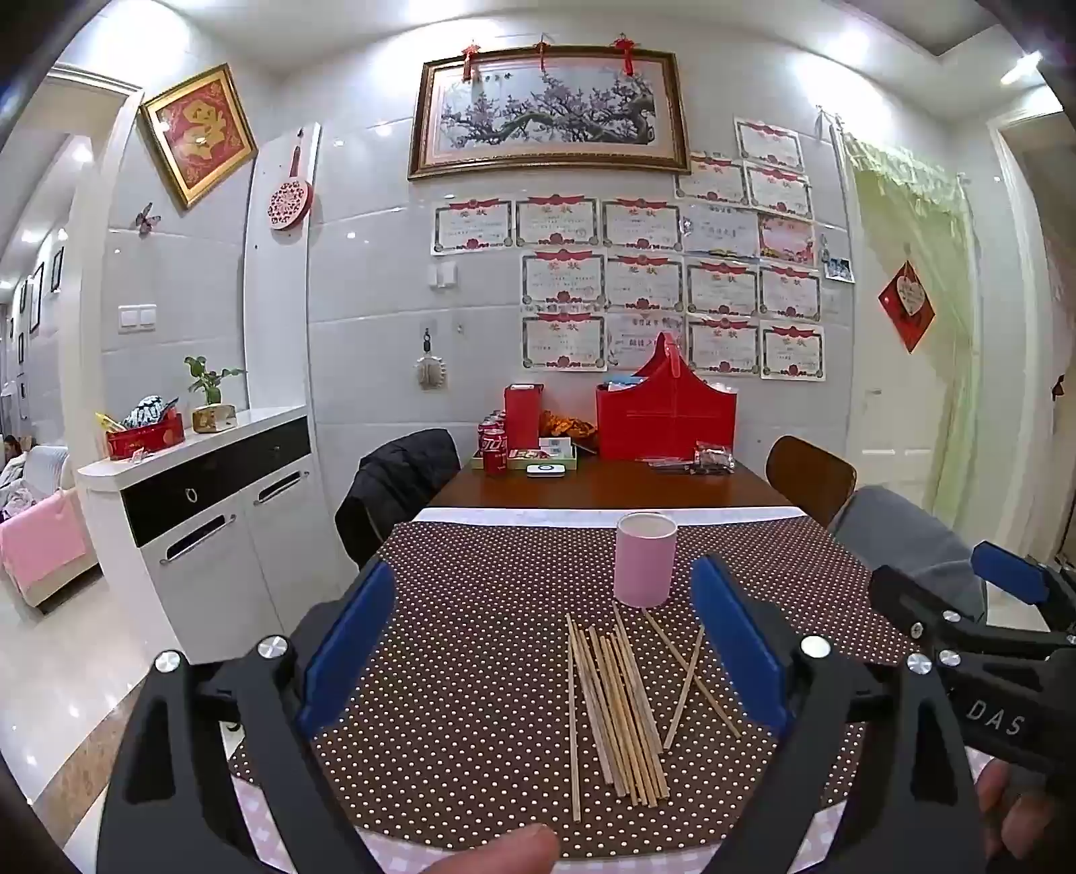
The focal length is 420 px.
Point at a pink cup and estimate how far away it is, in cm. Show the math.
Location: (656, 581)
Endpoints: (614, 558), (673, 561)
Span in the image = sqrt((673 - 614)^2 + (561 - 558)^2) = 59 px
Physical span: about 7.7 cm
Distance = focal length * physical span / span in the image = 420 * 7.7 / 59 = 54.8 cm
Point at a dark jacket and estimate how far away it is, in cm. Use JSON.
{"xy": [401, 474], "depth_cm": 92.4}
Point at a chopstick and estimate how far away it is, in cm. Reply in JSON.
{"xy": [663, 635], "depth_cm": 45.0}
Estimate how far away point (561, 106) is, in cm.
105.9
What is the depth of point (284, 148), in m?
1.087
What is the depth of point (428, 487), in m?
1.008
